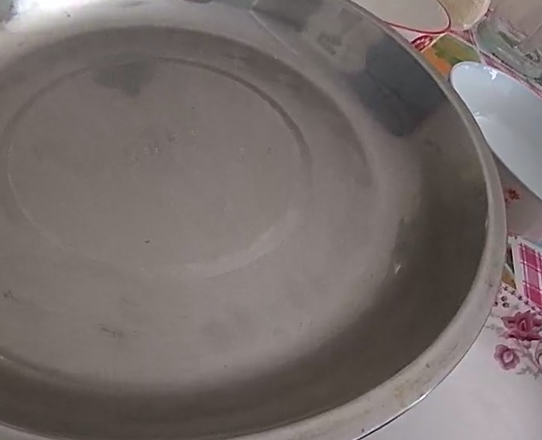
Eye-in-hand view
Prompt: The point at column 295, row 223 and the point at column 487, row 73: which of them is farther from the lens?
Response: point at column 487, row 73

Prompt: Say which is nearer to the lens: the point at column 320, row 89 or the point at column 90, row 86.
Response: point at column 90, row 86

Prompt: camera to the point at column 90, row 217 distance pls
(in cm) Number only.
Response: 14

Prompt: Report the depth value at the point at column 170, row 158. (in cm) Number only.
Response: 16

